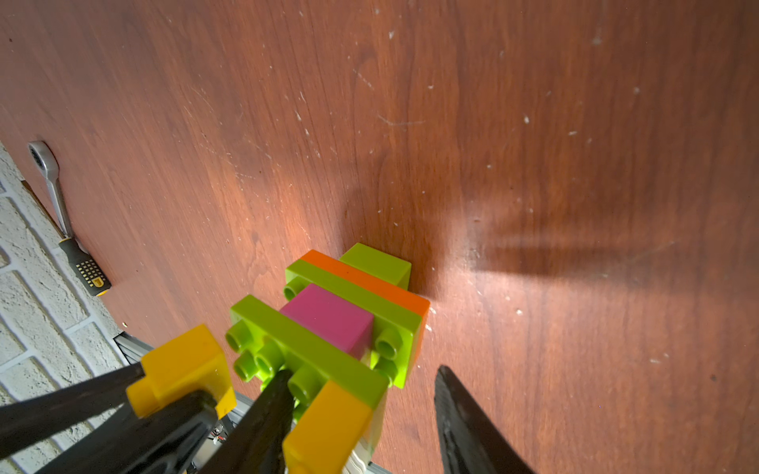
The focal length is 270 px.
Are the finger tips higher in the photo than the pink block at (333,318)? No.
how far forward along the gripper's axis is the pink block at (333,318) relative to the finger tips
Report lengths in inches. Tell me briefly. Close to 0.5 inches.
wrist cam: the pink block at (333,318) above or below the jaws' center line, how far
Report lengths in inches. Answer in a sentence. Move 0.7 inches up.
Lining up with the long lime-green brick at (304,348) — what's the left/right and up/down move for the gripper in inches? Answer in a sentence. The offset is 0.8 inches left and 0.7 inches up.
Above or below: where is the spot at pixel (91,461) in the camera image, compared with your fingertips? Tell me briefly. The spot at pixel (91,461) appears below the fingertips in the camera image.
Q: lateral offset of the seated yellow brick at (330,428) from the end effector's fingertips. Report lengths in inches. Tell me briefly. Probably 0.4 inches left.
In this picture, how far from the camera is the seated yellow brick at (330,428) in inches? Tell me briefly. Somewhere near 2.7 inches.
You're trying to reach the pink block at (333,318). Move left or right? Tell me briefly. Going by the photo, left.
